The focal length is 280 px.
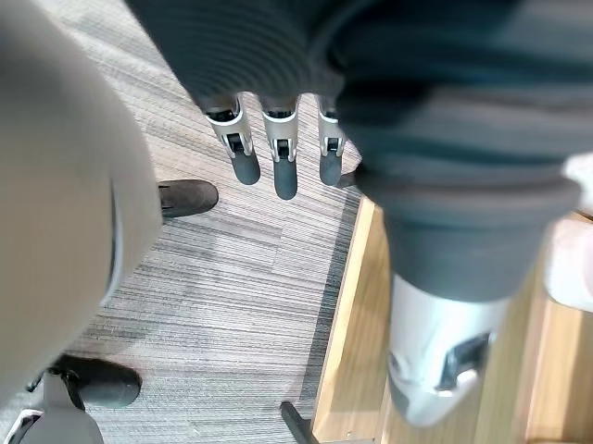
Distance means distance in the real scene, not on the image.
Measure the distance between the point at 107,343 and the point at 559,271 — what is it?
0.622 metres

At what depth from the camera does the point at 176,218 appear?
1.690ft

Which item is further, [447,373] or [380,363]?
[380,363]

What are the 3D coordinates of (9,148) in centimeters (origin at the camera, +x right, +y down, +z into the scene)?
(-10.8, -3.0, 10.1)

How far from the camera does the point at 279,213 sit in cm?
60.5

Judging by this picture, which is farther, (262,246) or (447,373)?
(262,246)

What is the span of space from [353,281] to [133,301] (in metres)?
0.406

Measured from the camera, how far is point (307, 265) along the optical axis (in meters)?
0.637

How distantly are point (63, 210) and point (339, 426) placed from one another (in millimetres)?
605

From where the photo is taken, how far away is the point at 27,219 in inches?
4.24

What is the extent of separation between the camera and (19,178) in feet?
0.342

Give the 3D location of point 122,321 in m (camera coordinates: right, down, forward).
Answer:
(-0.312, 0.157, 0.479)

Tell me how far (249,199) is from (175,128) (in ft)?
0.607

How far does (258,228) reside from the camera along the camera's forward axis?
23.01 inches

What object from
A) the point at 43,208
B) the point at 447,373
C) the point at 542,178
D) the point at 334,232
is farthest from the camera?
the point at 334,232

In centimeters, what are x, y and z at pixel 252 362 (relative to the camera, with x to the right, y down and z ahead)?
(-10.9, 27.6, 58.3)

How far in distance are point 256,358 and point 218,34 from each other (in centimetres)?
61.7

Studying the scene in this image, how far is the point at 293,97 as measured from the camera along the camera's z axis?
3.66 inches

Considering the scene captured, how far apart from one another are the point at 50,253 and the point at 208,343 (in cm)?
47.9

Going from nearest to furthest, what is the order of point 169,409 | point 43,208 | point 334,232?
point 43,208 → point 169,409 → point 334,232

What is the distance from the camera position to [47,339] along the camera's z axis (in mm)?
131

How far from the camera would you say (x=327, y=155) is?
0.163 m

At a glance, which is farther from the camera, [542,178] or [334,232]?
[334,232]
